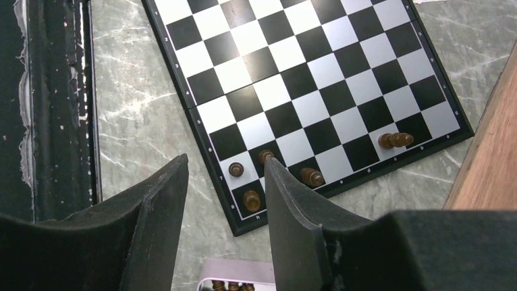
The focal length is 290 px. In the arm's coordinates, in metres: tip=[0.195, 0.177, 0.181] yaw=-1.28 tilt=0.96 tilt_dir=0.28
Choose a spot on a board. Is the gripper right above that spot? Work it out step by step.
Board: at (305, 67)
Going straight down, the gripper lands at: (229, 159)
Error right in the picture ≈ 0.081 m
Error up in the picture ≈ 0.099 m
Picture right, in the arm's axes = (cos(yaw), sin(yaw)) = (cos(-1.28), sin(-1.28)) = (0.287, -0.958)
Picture up, in the arm's axes = (-sin(yaw), cos(yaw)) = (0.958, 0.287)
Move = error right * picture right + error up * picture up = 0.081 * (0.287, -0.958) + 0.099 * (0.958, 0.287) = (0.118, -0.049) m
Target = tip + move = (0.195, 0.177) + (0.118, -0.049) = (0.313, 0.128) m
Length of the move = sqrt(0.118^2 + (-0.049)^2) = 0.128 m
Lined up (within 0.02 m)? 0.128 >= 0.02, so no
